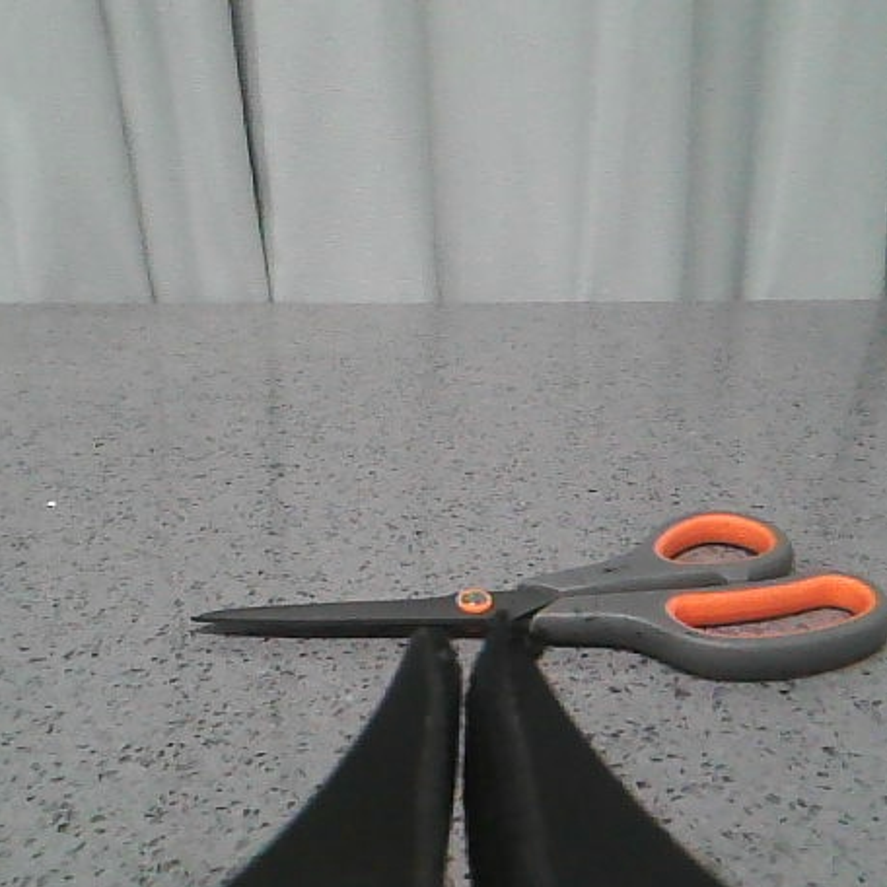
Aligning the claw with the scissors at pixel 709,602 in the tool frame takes 74 mm to the right and 75 mm down.
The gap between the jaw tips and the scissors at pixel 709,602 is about 182 mm.
